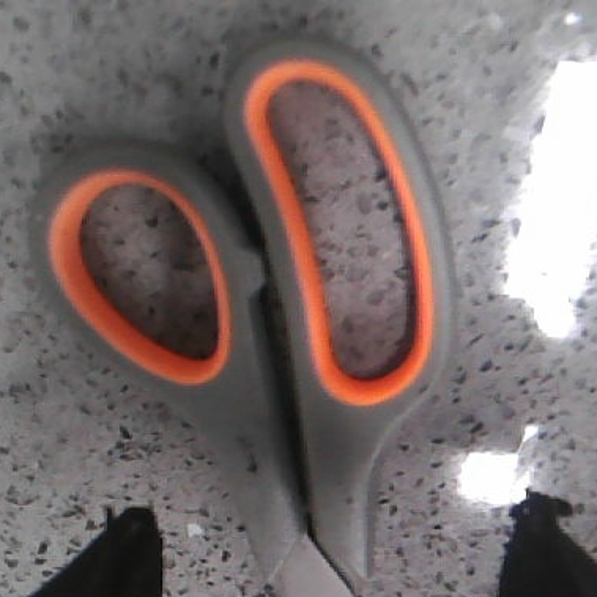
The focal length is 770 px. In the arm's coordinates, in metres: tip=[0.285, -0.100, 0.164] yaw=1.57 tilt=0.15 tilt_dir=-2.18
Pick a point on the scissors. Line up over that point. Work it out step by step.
Scissors: at (307, 519)
Spot straight below the gripper: (353, 460)
Gap right in the picture ~ -0.009 m
Gap up in the picture ~ -0.016 m
Picture right, in the arm's axes = (cos(yaw), sin(yaw)) = (cos(1.57), sin(1.57)) = (0.001, 1.000)
Picture up, in the arm's axes = (-sin(yaw), cos(yaw)) = (-1.000, 0.001)
Move = gap right * picture right + gap up * picture up = -0.009 * (0.001, 1.000) + (-0.016) * (-1.000, 0.001) = (0.016, -0.009) m
Target = tip + move = (0.285, -0.100) + (0.016, -0.009) = (0.301, -0.109) m
Length of the move = sqrt(0.016**2 + (-0.009)**2) = 0.018 m
Lined up before moving (within 0.02 m)? 0.018 < 0.02, so yes
